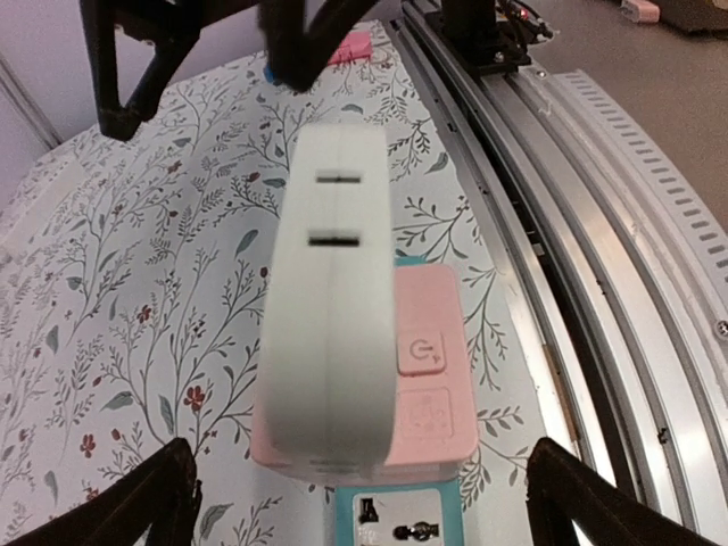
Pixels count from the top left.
- Please determine how far apart the spot at (66, 505) and the rail at pixel (592, 229) are.
- 38.8 cm
- How far is the rail at pixel (592, 229) from me, looking through this camera?
- 21.1 cm
- Work out how far the spot at (240, 35) is from the camera's viewpoint.
- 54.5 cm
- Depth of the spot at (113, 290) from the viewer?
- 27.7 cm
- Tell me the distance from the viewpoint to the spot at (236, 246).
- 27.0 cm
